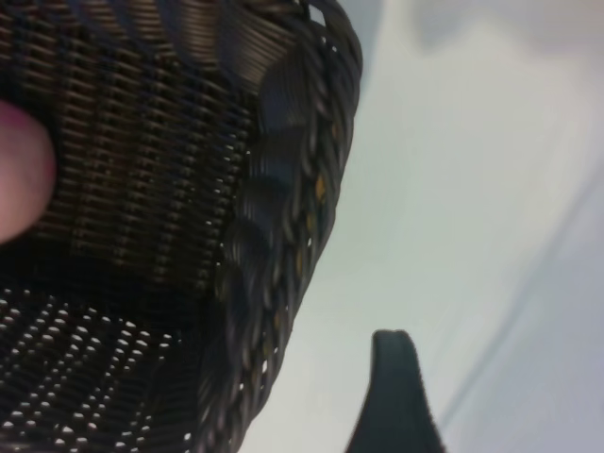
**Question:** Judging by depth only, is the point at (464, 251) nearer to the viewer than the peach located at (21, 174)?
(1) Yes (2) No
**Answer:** 2

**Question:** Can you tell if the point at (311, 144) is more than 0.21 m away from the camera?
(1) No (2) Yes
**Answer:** 1

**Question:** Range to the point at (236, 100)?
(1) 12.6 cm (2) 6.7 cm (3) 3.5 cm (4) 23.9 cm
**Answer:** 4

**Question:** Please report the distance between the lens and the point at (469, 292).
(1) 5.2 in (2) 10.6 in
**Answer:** 2

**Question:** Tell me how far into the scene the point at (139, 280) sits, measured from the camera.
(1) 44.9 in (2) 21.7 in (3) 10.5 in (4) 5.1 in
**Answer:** 3

